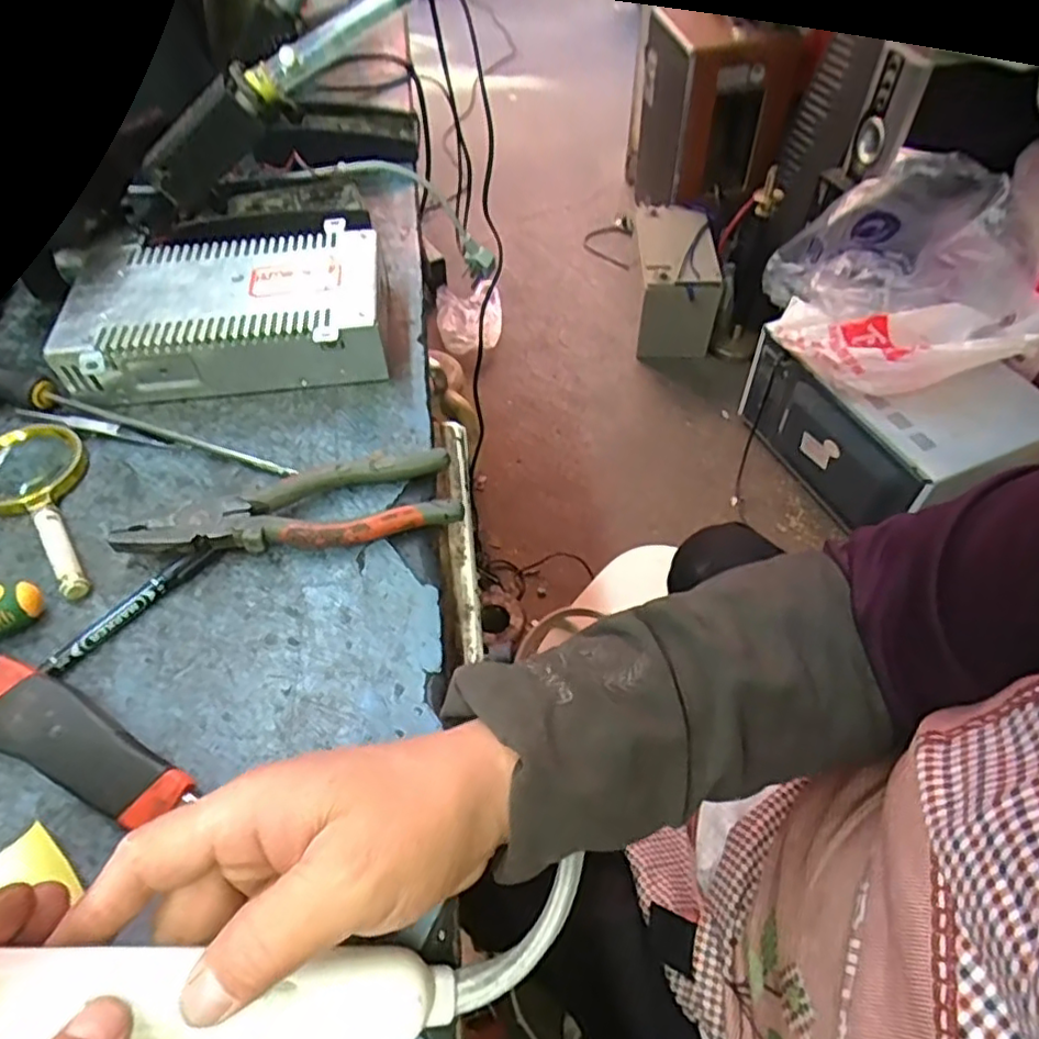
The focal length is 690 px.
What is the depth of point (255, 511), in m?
0.392
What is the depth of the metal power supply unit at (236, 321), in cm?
50.0
